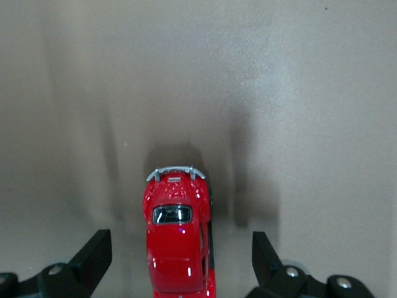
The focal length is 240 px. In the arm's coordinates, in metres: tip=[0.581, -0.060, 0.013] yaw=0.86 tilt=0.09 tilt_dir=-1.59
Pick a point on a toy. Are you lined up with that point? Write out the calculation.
Toy: at (178, 239)
Where the gripper would land: (184, 237)
Offset right in the picture ≈ 0.000 m
Offset up in the picture ≈ 0.013 m
Picture right, in the arm's axes = (cos(yaw), sin(yaw)) = (cos(0.86), sin(0.86)) = (0.652, 0.758)
Picture up, in the arm's axes = (-sin(yaw), cos(yaw)) = (-0.758, 0.652)
Move = offset right · picture right + offset up · picture up = 0.000 · (0.652, 0.758) + 0.013 · (-0.758, 0.652) = (-0.010, 0.008) m
Target = tip + move = (0.581, -0.060) + (-0.010, 0.008) = (0.571, -0.052) m
Distance to move = √((-0.010)² + 0.008²) = 0.013 m
Lined up (within 0.02 m)? 0.013 < 0.02, so yes
